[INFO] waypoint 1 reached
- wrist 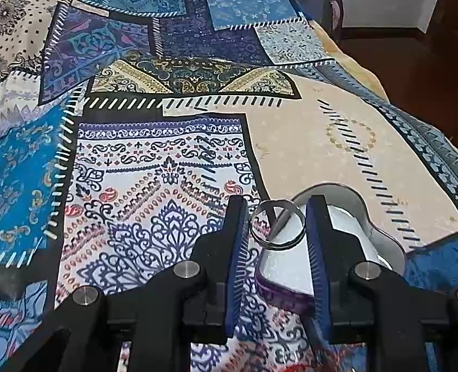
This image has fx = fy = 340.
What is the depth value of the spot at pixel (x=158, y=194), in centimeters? About 27.6 centimeters.
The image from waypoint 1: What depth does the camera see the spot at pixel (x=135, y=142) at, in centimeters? About 30.8 centimeters.
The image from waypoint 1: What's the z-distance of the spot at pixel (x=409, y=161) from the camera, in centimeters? About 30.2 centimeters.
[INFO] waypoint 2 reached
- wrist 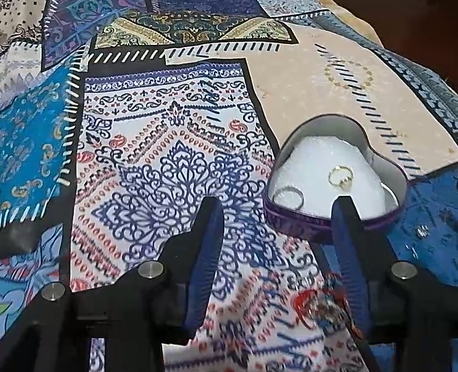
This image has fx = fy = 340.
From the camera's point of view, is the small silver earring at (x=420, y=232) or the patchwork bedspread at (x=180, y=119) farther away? The patchwork bedspread.
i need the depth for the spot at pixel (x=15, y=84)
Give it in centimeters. About 40.5 centimeters.
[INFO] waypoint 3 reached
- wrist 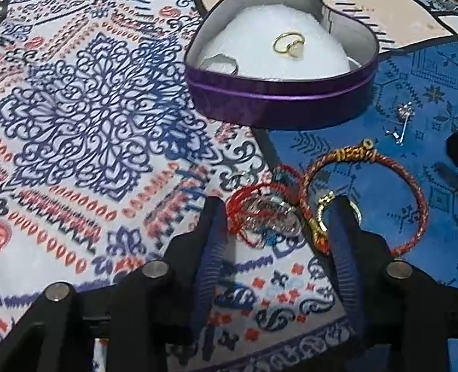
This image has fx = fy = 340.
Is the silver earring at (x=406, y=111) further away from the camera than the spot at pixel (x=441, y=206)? Yes.
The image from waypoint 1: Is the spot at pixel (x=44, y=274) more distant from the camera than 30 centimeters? No.
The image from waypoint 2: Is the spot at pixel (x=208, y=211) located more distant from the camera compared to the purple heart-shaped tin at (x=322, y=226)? No.
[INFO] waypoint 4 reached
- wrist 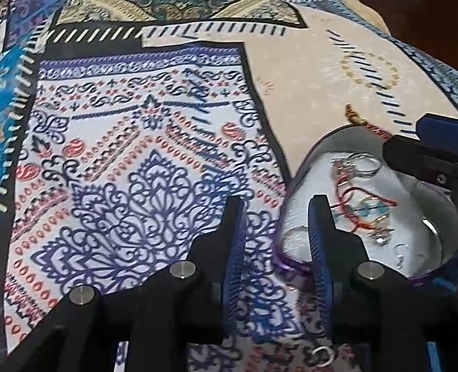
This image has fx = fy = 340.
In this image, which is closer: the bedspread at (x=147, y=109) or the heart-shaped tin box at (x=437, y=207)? The heart-shaped tin box.
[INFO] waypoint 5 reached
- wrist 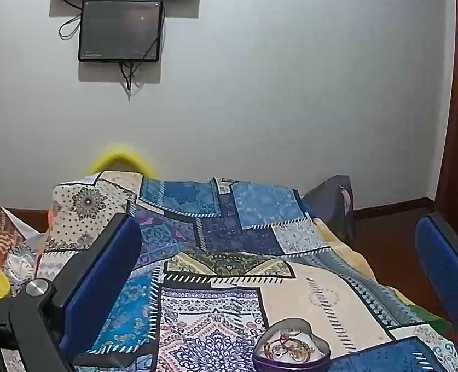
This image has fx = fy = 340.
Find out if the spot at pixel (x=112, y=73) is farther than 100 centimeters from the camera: Yes.
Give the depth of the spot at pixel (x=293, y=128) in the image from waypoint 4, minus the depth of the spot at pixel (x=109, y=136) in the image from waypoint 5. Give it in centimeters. -137.2 centimeters.
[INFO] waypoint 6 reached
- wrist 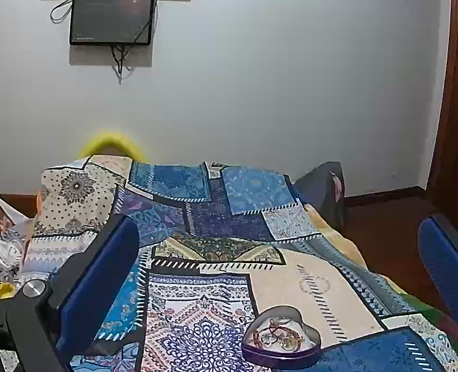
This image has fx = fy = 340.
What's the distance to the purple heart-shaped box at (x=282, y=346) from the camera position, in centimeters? About 40.5 centimeters.
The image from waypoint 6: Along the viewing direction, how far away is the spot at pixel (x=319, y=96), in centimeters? About 177.5 centimeters.
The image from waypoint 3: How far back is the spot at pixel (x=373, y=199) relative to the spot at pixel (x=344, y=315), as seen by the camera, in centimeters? About 2.6 centimeters.
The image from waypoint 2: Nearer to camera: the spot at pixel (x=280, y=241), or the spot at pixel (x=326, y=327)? The spot at pixel (x=326, y=327).
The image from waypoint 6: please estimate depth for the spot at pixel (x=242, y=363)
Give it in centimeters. About 40.3 centimeters.
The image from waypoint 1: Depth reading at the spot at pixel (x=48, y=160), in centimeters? About 27.2 centimeters.
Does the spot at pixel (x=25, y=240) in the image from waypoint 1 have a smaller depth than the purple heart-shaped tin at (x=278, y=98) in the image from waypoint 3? No.
